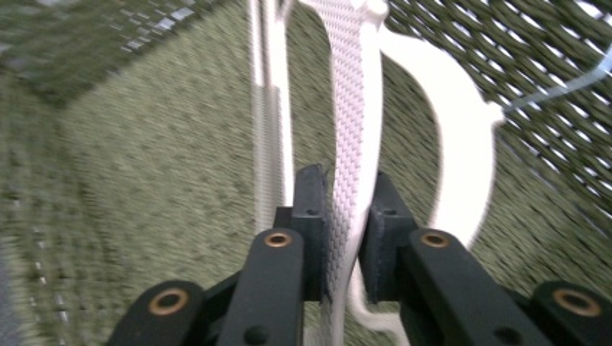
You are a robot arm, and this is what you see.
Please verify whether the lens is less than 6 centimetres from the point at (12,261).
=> No.
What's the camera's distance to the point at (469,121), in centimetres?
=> 8.3
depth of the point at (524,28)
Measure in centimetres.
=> 14.3
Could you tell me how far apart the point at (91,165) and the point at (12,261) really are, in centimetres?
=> 11.1
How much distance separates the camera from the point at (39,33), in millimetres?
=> 219
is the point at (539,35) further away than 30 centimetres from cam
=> No.
